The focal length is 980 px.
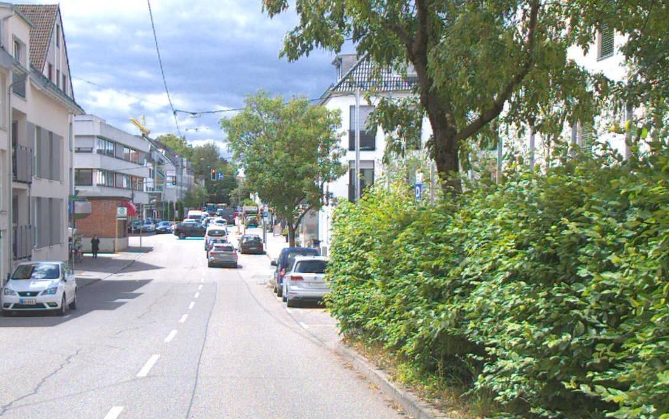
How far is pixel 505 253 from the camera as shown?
692 cm

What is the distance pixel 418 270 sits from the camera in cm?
1044

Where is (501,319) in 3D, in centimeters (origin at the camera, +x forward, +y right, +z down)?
(799, 134, 85)

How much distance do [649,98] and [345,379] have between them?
21.9ft

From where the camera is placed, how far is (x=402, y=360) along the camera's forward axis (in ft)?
42.1

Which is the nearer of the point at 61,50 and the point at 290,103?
the point at 290,103

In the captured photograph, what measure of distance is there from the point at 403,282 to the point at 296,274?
2058 cm

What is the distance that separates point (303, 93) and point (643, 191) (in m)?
39.7

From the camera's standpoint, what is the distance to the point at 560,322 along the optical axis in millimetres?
6442

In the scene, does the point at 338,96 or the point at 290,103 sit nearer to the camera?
the point at 290,103

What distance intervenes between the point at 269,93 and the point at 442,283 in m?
35.4

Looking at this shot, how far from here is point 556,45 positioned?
1007 cm

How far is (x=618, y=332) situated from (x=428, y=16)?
755 centimetres

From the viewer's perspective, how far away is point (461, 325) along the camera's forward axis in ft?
30.5

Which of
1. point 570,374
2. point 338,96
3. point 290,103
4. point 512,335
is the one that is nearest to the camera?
point 570,374

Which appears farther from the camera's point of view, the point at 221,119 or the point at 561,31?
the point at 221,119

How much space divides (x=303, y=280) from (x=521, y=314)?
24228mm

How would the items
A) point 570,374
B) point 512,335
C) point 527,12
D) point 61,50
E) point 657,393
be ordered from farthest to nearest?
point 61,50 > point 527,12 > point 512,335 > point 570,374 > point 657,393

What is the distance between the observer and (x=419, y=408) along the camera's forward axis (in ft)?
32.0

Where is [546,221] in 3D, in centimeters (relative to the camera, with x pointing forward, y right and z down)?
(677, 142, 8)

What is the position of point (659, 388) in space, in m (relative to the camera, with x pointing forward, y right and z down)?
(4.77, 1.54, 0.81)

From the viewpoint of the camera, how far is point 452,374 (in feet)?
35.5

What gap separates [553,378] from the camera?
697 centimetres
